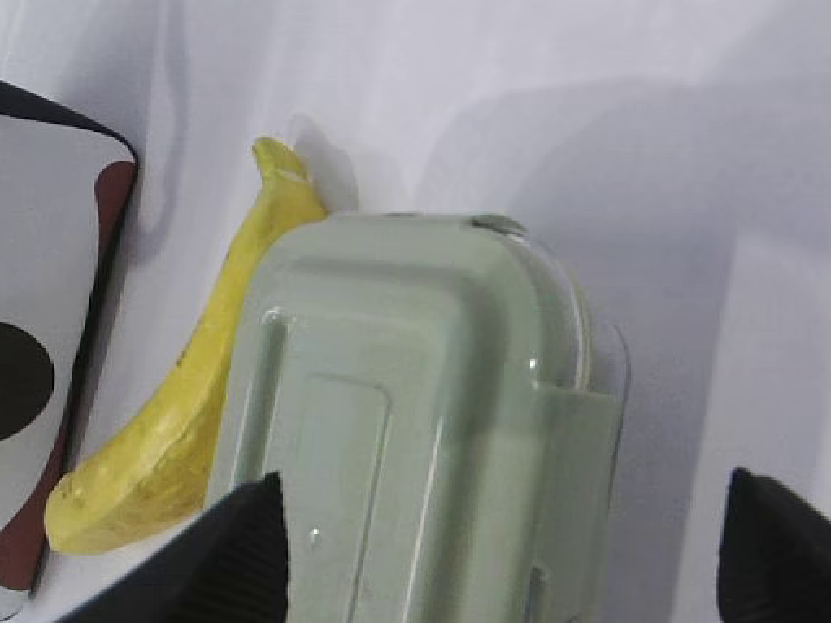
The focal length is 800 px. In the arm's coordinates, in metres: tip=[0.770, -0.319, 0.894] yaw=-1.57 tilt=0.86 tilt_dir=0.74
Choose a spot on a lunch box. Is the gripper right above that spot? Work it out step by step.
Lunch box: pixel (423, 488)
Where the gripper would land: (703, 515)
Offset right in the picture ≈ -0.031 m
Offset up in the picture ≈ 0.007 m
Picture right, in the arm's axes = (cos(yaw), sin(yaw)) = (cos(-1.57), sin(-1.57)) = (0.001, -1.000)
Picture up, in the arm's axes = (-sin(yaw), cos(yaw)) = (1.000, 0.001)
Move = offset right · picture right + offset up · picture up = -0.031 · (0.001, -1.000) + 0.007 · (1.000, 0.001) = (0.007, 0.031) m
New position = tip + move = (0.770, -0.319) + (0.007, 0.031) = (0.777, -0.288) m
Distance to move = √(0.007² + 0.031²) = 0.032 m
Lined up (within 0.02 m)? 0.032 ≥ 0.02, so no
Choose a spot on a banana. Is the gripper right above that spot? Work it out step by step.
Banana: pixel (195, 407)
Where the gripper would land: (703, 515)
Offset right in the picture ≈ -0.155 m
Offset up in the picture ≈ 0.034 m
Picture right, in the arm's axes = (cos(yaw), sin(yaw)) = (cos(-1.57), sin(-1.57)) = (0.001, -1.000)
Picture up, in the arm's axes = (-sin(yaw), cos(yaw)) = (1.000, 0.001)
Move = offset right · picture right + offset up · picture up = -0.155 · (0.001, -1.000) + 0.034 · (1.000, 0.001) = (0.034, 0.155) m
New position = tip + move = (0.770, -0.319) + (0.034, 0.155) = (0.804, -0.164) m
Distance to move = √(0.034² + 0.155²) = 0.159 m
Lined up (within 0.02 m)? 0.159 ≥ 0.02, so no
